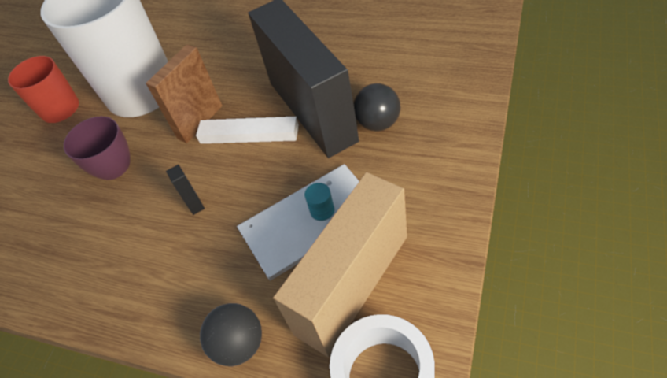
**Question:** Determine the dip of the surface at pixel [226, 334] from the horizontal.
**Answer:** 23 degrees.

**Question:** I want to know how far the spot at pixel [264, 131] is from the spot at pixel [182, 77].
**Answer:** 135 mm.

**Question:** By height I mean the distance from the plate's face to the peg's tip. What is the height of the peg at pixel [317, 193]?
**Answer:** 39 mm.

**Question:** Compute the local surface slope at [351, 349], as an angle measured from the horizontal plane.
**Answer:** 89 degrees.

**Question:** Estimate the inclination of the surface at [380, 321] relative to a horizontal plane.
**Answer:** 0 degrees.

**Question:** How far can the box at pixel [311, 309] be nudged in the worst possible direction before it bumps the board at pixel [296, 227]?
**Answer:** 5 mm.

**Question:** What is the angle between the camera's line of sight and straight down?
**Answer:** 36 degrees.

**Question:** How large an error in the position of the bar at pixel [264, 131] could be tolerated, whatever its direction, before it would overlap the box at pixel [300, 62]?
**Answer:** 4 mm.

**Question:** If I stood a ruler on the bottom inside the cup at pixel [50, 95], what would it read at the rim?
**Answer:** 78 mm.

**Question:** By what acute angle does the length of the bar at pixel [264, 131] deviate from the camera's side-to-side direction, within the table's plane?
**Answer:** 4 degrees.

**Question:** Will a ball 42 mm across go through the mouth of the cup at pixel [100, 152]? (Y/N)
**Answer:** Y.

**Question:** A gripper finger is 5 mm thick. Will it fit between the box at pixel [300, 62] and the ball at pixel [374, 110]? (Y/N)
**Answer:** Y.

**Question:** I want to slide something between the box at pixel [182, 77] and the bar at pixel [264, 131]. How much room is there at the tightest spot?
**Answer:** 5 mm.

